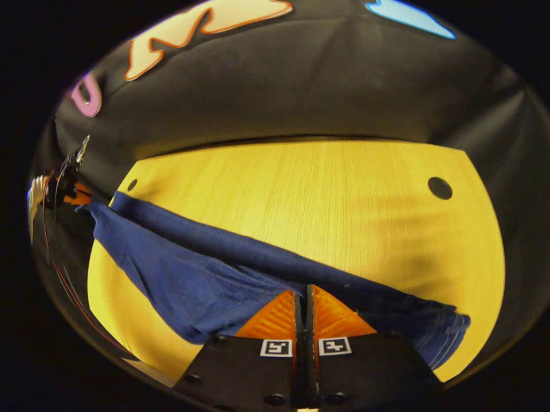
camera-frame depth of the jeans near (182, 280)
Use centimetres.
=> Roughly 19.1 cm from the viewpoint.
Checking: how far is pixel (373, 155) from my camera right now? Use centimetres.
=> The depth is 31.0 cm.
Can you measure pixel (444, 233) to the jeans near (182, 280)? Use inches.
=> Straight line: 15.2 in.
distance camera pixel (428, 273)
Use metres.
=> The depth is 0.170 m.
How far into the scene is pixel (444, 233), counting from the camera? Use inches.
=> About 7.6 in from the camera.
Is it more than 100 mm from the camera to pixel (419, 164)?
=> Yes
